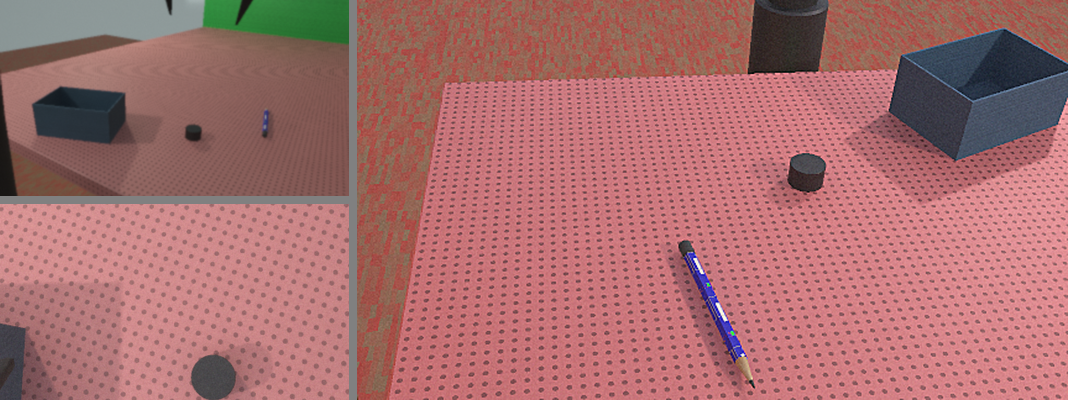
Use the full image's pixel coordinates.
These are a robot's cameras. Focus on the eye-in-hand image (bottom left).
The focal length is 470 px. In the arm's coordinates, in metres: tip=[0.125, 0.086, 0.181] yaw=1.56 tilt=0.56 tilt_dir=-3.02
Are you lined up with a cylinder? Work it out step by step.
Cylinder: pixel (213, 377)
Where the gripper would land: (212, 366)
Gap right in the image ~ 0.000 m
Gap up in the image ~ -0.008 m
Image right, in the arm's axes = (cos(yaw), sin(yaw)) = (cos(1.56), sin(1.56)) = (0.011, 1.000)
Image up, in the arm's axes = (-sin(yaw), cos(yaw)) = (-1.000, 0.011)
Move = gap right * image right + gap up * image up = 0.000 * (0.011, 1.000) + (-0.008) * (-1.000, 0.011) = (0.008, 0.000) m
New position = tip + move = (0.125, 0.086) + (0.008, 0.000) = (0.133, 0.086) m
Distance to move = sqrt(0.008**2 + 0.000**2) = 0.008 m
Lined up (within 0.02 m)? 0.008 < 0.02, so yes
